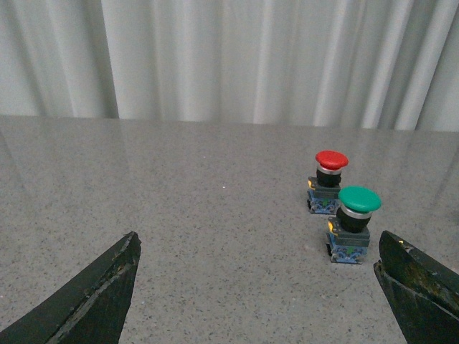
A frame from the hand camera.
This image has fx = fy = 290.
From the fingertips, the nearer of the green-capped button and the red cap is the green-capped button.
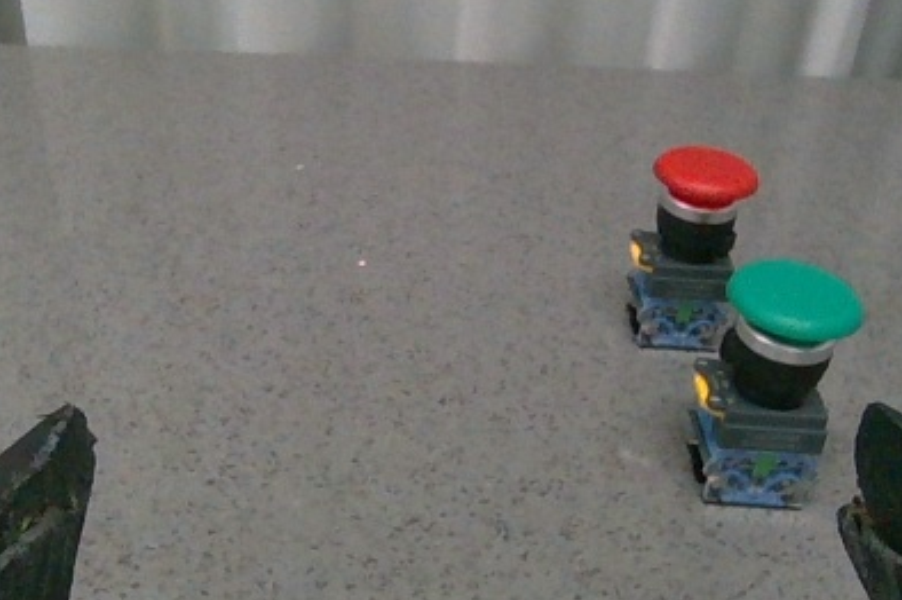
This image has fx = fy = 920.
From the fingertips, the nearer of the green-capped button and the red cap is the green-capped button.
